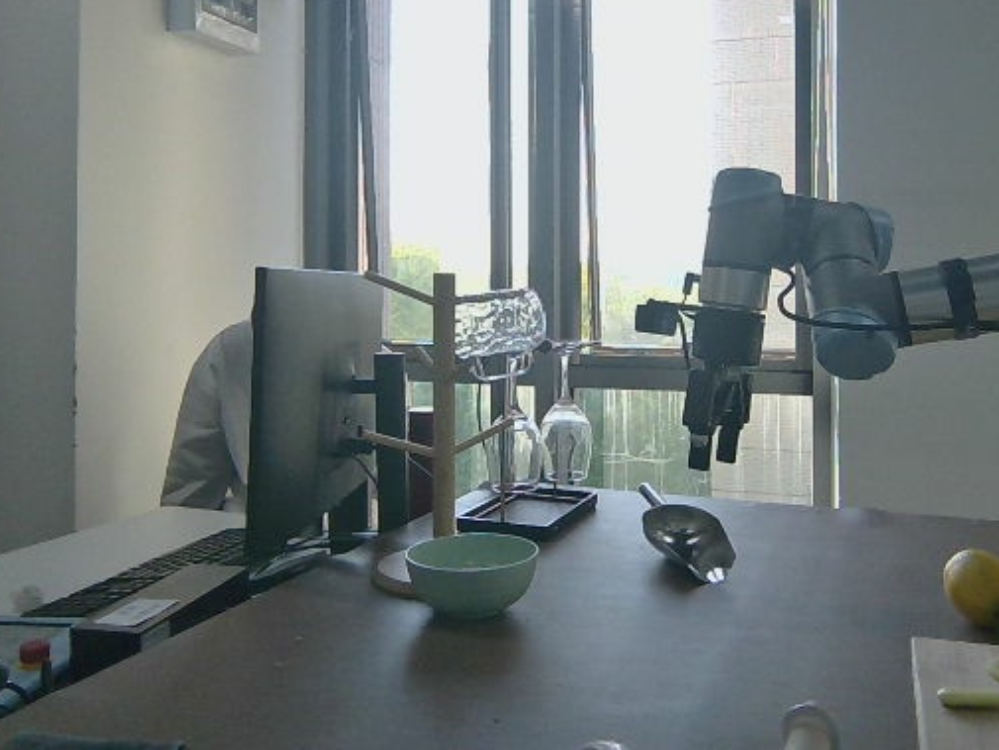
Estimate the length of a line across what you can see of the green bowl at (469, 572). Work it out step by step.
Physical size: about 11.6 cm
Edges: (410, 575), (531, 575)
Size in pixels = 531 - 410 = 121 px
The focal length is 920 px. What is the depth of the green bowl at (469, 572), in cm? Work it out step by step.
Distance from the camera = focal length * physical size / size in pixels = 920 * 11.6 / 121 = 88.2 cm
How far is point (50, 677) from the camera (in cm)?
91.1
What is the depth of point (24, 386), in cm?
234.7
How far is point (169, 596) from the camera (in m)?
1.054
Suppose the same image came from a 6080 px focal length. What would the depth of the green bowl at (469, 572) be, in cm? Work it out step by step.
Distance from the camera = focal length * physical size / size in pixels = 6080 * 11.6 / 121 = 582.9 cm
